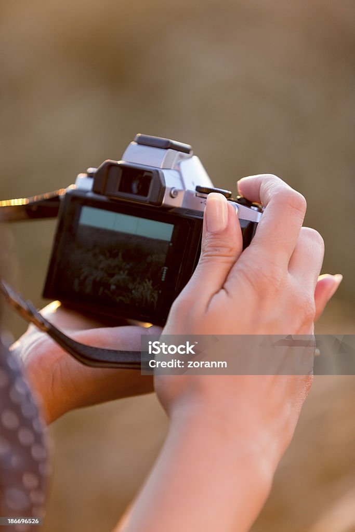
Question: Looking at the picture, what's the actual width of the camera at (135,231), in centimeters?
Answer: approx. 10.8 cm

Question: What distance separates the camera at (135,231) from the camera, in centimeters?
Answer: approx. 40.4 cm

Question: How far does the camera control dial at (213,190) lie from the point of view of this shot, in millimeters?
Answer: approx. 393 mm

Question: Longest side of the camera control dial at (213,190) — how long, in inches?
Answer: approx. 0.8 in

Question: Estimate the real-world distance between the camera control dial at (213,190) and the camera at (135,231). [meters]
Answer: approx. 0.048 m

